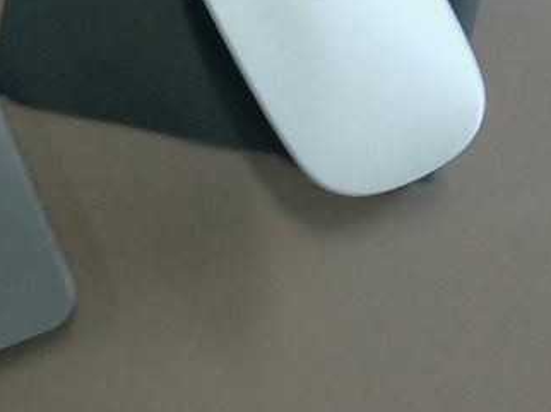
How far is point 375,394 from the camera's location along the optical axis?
0.25 m

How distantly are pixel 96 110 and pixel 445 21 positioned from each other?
109 mm

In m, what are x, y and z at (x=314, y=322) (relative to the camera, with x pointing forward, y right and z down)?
(0.248, 0.012, 0.036)

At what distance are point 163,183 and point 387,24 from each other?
83mm

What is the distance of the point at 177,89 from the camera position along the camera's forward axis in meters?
0.24

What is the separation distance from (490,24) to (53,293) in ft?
0.52

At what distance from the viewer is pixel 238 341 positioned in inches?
9.70

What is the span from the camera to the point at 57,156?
241 mm

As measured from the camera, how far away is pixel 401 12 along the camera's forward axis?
237 mm

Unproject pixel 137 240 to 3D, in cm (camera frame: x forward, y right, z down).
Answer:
(24.4, -4.2, 1.1)

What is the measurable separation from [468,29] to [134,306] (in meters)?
0.14

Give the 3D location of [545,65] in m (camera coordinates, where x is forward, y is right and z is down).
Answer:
(0.256, 0.085, -0.045)

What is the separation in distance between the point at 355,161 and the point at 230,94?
4.4cm

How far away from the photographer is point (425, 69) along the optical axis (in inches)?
9.35

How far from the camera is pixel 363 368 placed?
9.85 inches

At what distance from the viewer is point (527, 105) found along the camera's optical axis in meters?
0.26

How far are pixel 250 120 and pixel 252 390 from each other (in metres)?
0.08

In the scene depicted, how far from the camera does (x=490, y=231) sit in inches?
10.00
